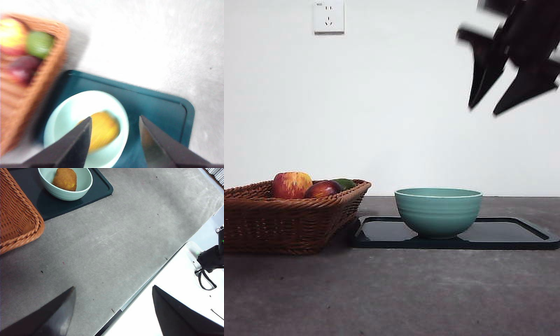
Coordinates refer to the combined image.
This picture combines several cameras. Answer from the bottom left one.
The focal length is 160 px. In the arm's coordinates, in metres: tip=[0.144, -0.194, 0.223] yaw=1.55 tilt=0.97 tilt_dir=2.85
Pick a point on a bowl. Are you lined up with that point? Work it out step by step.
Bowl: pixel (66, 194)
Going straight down, the gripper lands at: (74, 326)
Offset right in the picture ≈ -0.059 m
Offset up in the picture ≈ 0.255 m
Picture right, in the arm's axes = (cos(yaw), sin(yaw)) = (cos(1.55), sin(1.55)) = (0.021, 1.000)
Picture up, in the arm's axes = (-sin(yaw), cos(yaw)) = (-1.000, 0.021)
Move = offset right * picture right + offset up * picture up = -0.059 * (0.021, 1.000) + 0.255 * (-1.000, 0.021) = (-0.256, -0.054) m
Target = tip + move = (0.144, -0.194) + (-0.256, -0.054) = (-0.112, -0.248) m
Length of the move = sqrt((-0.256)^2 + (-0.054)^2) = 0.262 m
Lined up (within 0.02 m)? 0.262 >= 0.02, so no
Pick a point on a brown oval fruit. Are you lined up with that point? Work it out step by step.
Brown oval fruit: pixel (65, 178)
Going straight down, the gripper lands at: (74, 326)
Offset right in the picture ≈ -0.068 m
Offset up in the picture ≈ 0.297 m
Picture right, in the arm's axes = (cos(yaw), sin(yaw)) = (cos(1.55), sin(1.55)) = (0.021, 1.000)
Picture up, in the arm's axes = (-sin(yaw), cos(yaw)) = (-1.000, 0.021)
Move = offset right * picture right + offset up * picture up = -0.068 * (0.021, 1.000) + 0.297 * (-1.000, 0.021) = (-0.298, -0.062) m
Target = tip + move = (0.144, -0.194) + (-0.298, -0.062) = (-0.154, -0.256) m
Length of the move = sqrt((-0.298)^2 + (-0.062)^2) = 0.304 m
Lined up (within 0.02 m)? 0.304 >= 0.02, so no
